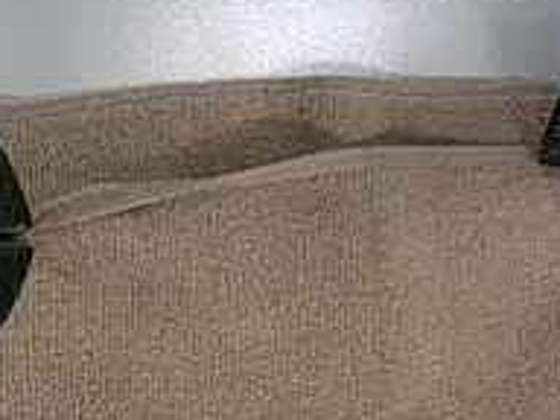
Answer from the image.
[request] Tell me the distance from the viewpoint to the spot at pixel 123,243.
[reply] ~22.1 cm
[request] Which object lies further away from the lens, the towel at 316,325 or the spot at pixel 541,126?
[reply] the spot at pixel 541,126
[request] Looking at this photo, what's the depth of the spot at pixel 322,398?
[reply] ~24.8 cm
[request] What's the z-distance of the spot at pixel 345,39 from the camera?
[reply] ~27.7 cm
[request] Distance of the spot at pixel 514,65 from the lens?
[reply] ~31.3 cm
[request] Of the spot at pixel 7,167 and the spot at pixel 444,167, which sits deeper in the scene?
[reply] the spot at pixel 444,167
